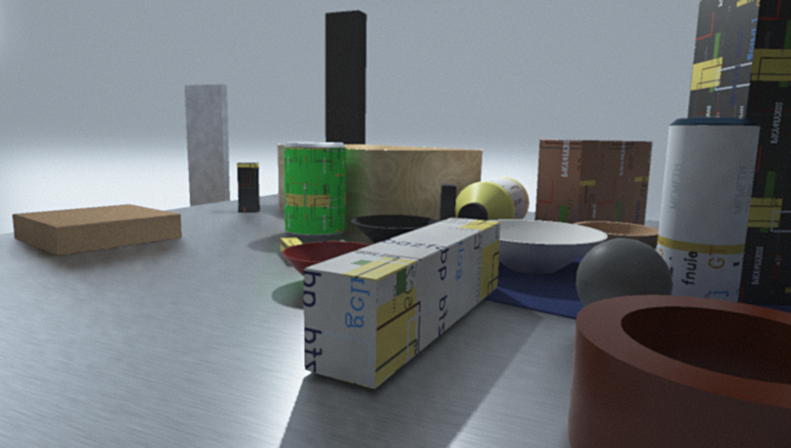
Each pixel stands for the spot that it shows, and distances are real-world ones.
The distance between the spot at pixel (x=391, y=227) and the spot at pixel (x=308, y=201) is 10 centimetres.
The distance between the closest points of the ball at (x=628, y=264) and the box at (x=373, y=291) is 7 centimetres.
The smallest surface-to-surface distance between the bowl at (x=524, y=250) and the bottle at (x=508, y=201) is 2 centimetres.
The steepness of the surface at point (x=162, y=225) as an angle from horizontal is 90°.
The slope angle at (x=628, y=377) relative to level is 90°.
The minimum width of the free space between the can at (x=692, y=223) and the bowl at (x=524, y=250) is 5 centimetres.
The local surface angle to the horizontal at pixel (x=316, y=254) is 49°.
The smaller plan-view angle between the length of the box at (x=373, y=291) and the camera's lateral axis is 63°.
